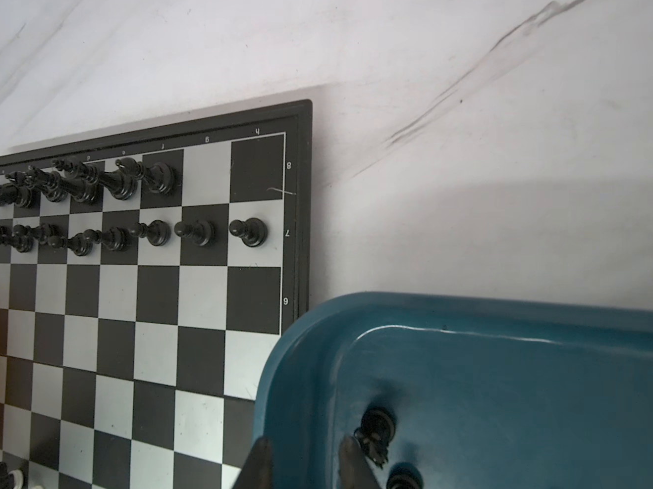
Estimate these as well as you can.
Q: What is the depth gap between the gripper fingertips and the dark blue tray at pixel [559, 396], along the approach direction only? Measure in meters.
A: 0.047 metres.
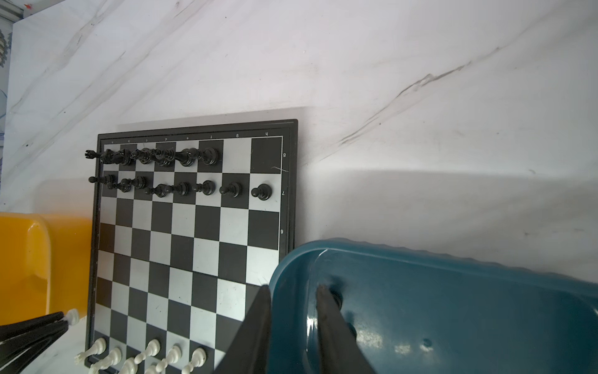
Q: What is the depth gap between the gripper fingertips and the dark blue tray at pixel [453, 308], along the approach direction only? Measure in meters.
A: 0.044 metres.
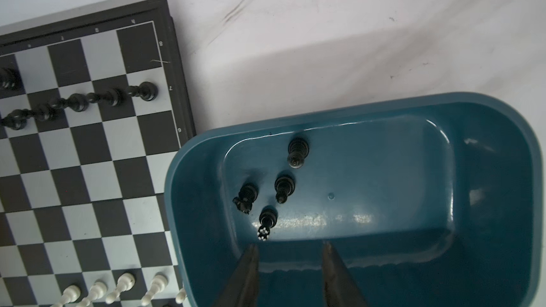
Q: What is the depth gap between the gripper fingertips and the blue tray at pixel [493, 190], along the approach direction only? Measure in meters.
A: 0.059 metres.
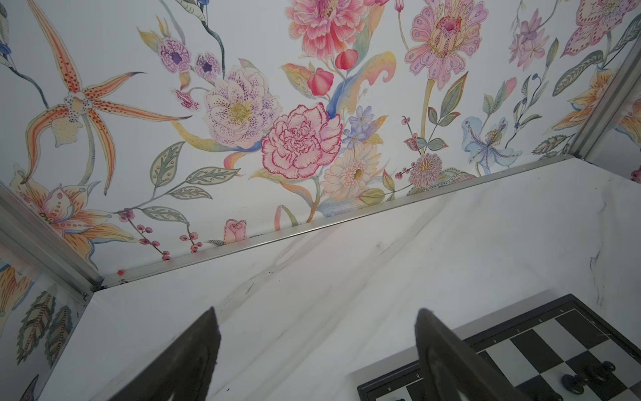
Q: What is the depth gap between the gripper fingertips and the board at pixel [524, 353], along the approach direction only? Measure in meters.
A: 0.092 metres.
